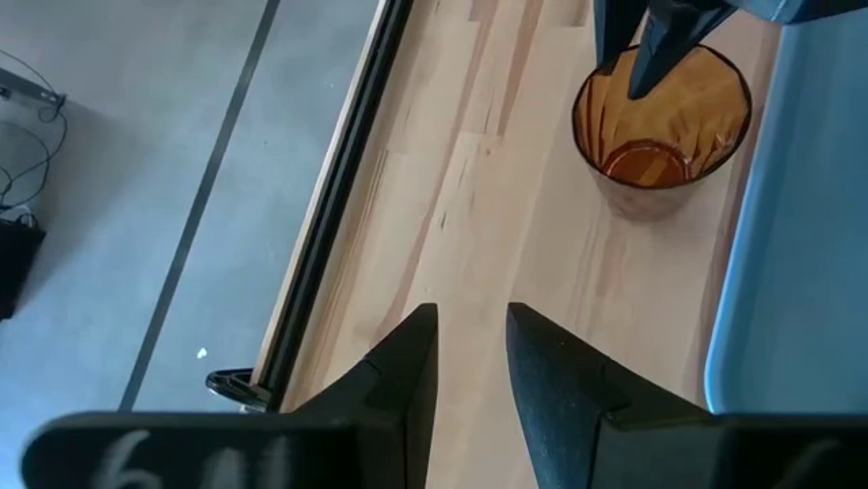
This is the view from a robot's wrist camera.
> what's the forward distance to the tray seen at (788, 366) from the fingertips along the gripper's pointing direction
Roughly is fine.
15 cm.
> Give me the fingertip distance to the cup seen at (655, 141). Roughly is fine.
27 cm.
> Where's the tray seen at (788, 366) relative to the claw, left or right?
Right.
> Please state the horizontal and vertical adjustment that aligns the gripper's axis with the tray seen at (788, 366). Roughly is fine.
22 cm right, then 11 cm down.
